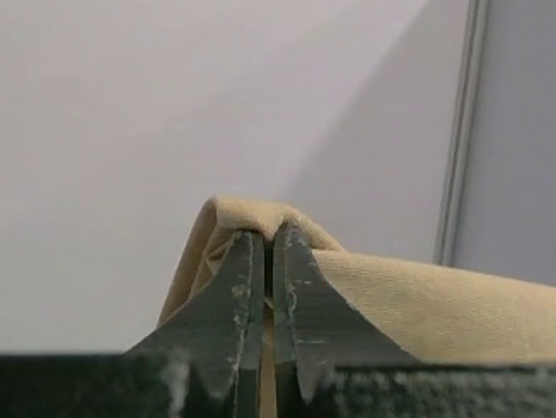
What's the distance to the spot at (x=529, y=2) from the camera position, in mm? 1095mm
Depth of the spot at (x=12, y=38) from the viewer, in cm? 74.2cm
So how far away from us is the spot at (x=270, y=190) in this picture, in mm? 991mm
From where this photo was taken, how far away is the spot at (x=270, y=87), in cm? 94.3cm
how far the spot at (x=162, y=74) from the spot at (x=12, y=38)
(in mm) 190mm
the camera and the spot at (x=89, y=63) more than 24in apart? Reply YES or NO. YES
